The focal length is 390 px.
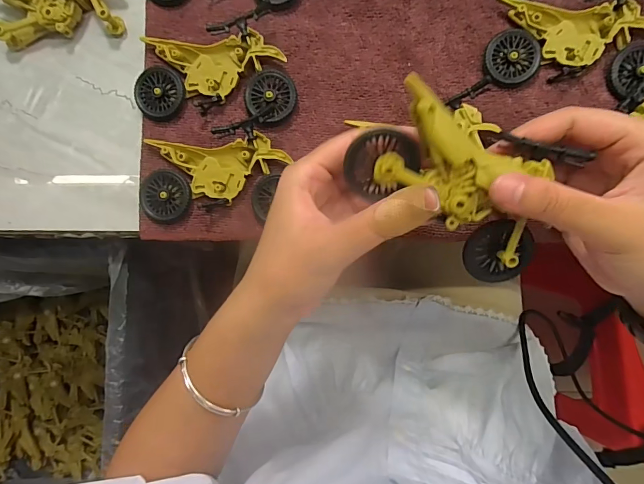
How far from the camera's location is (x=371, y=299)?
42.1 centimetres

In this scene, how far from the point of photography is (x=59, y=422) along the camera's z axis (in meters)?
0.660

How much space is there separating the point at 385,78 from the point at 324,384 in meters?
0.265

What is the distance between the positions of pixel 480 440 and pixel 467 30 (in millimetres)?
335

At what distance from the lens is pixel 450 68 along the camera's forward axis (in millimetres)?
282

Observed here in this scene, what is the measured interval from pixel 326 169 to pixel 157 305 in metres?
0.373

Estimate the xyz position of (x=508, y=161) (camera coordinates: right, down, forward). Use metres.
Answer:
(0.093, -0.040, 0.194)

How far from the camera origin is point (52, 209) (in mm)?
295

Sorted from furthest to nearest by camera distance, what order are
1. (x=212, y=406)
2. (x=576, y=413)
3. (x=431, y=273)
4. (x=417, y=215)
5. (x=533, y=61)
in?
1. (x=576, y=413)
2. (x=431, y=273)
3. (x=533, y=61)
4. (x=212, y=406)
5. (x=417, y=215)

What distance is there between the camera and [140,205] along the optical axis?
0.934 ft

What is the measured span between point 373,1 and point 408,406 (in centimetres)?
33.1

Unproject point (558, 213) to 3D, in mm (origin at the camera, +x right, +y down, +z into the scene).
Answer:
(106, -13, 176)

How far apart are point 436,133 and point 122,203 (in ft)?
0.777

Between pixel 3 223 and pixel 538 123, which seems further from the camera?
pixel 3 223

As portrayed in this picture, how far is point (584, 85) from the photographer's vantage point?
0.274 m

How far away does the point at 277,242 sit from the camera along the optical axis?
0.198 metres

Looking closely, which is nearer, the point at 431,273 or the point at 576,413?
the point at 431,273

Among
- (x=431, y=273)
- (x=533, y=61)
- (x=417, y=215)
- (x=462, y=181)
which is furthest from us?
(x=431, y=273)

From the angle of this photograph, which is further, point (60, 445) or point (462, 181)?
point (60, 445)

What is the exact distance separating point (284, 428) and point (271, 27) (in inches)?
13.46

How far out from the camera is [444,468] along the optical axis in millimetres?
303

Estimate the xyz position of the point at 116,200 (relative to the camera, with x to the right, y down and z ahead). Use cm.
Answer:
(-15.8, -3.2, 29.5)

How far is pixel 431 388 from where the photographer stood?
0.369m
